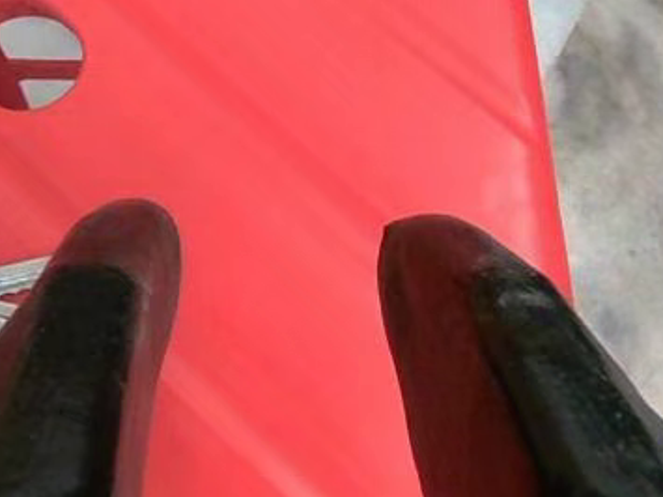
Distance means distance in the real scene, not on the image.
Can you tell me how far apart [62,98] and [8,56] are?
0.022 metres

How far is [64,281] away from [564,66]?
2.351 ft

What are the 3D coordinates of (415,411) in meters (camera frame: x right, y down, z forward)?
(0.009, 0.018, 0.089)

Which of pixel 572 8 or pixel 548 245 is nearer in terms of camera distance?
pixel 548 245

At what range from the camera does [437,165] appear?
18.6cm

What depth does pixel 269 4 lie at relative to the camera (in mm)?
191

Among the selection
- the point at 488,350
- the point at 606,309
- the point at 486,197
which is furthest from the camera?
the point at 606,309

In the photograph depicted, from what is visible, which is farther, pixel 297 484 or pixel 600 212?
pixel 600 212

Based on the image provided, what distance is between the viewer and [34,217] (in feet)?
0.556

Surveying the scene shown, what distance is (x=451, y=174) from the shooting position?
186 millimetres

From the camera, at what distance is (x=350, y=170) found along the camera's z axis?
183 millimetres

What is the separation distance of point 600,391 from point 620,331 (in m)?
0.648

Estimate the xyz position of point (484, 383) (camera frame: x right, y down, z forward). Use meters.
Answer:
(0.013, 0.012, 0.069)

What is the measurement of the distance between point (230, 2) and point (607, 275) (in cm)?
56.2

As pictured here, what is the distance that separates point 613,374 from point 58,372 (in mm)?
46

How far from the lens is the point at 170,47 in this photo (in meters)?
0.185

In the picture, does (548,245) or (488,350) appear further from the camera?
(548,245)

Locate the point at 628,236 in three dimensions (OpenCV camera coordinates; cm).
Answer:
(25.5, -1.3, 69.1)

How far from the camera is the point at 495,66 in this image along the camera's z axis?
19.6 centimetres

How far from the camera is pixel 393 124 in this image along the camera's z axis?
0.187 metres

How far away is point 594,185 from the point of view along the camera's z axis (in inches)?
27.46

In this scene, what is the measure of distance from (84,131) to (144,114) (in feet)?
0.050

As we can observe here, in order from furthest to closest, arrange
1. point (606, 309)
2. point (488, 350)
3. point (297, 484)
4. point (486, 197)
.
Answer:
point (606, 309) > point (486, 197) > point (297, 484) > point (488, 350)
